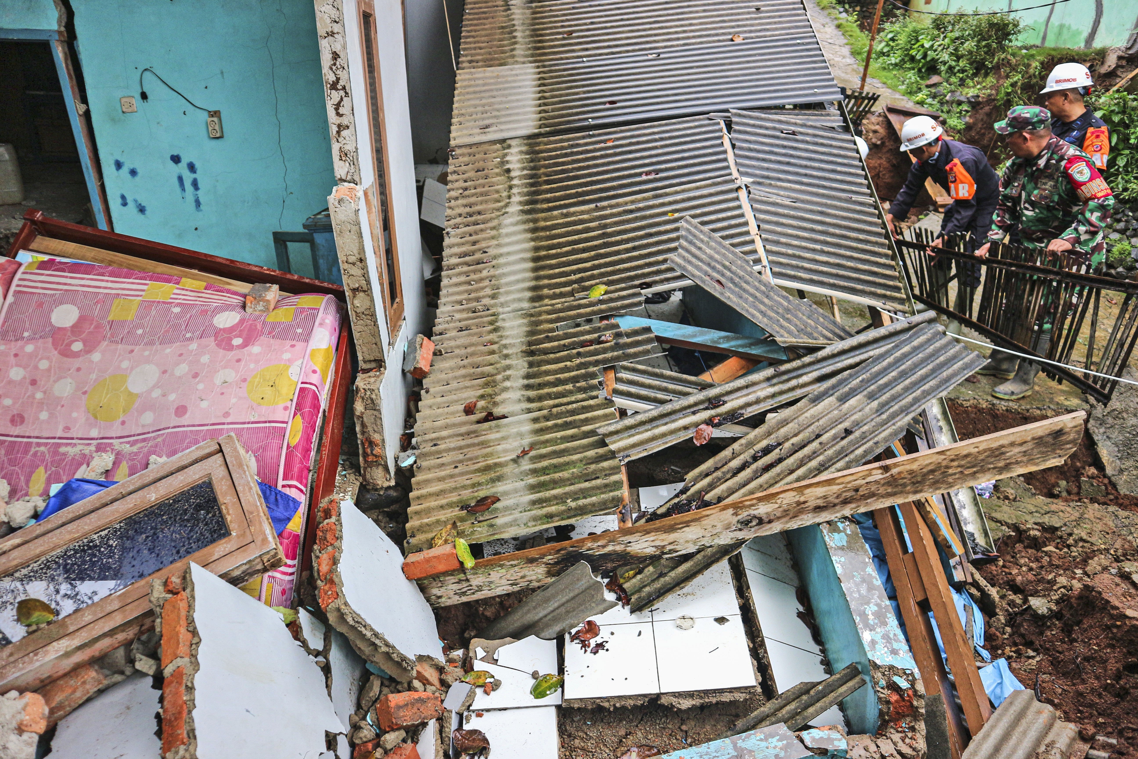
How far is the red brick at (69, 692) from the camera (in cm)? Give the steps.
Edge pixels: (47, 724), (110, 674)
Real size: about 32.0 cm
Size in pixels = sqrt((110 - 47)^2 + (724 - 674)^2) = 80 px
Focal length: about 670 px
Depth = focal length * real size / size in pixels = 670 * 32.0 / 80 = 268.0 cm
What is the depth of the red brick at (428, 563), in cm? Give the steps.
Edge pixels: (402, 570), (456, 555)
Real size: about 31.7 cm
Size in pixels = sqrt((456 - 402)^2 + (570 - 555)^2) = 56 px
Depth = focal length * real size / size in pixels = 670 * 31.7 / 56 = 379.3 cm
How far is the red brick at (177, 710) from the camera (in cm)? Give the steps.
Edge pixels: (184, 665), (166, 756)
Real size: about 32.9 cm
Size in pixels = sqrt((184 - 166)^2 + (756 - 665)^2) = 93 px
Depth = focal length * real size / size in pixels = 670 * 32.9 / 93 = 237.0 cm
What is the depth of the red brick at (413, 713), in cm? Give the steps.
Edge pixels: (377, 714), (441, 702)
Real size: about 32.9 cm
Size in pixels = sqrt((441 - 377)^2 + (714 - 702)^2) = 65 px
Depth = focal length * real size / size in pixels = 670 * 32.9 / 65 = 339.1 cm
